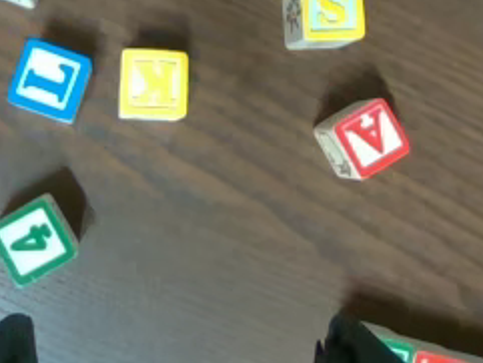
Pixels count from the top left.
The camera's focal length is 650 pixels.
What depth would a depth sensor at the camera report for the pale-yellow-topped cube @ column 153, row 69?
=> 11.6in
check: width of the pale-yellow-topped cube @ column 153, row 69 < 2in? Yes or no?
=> yes
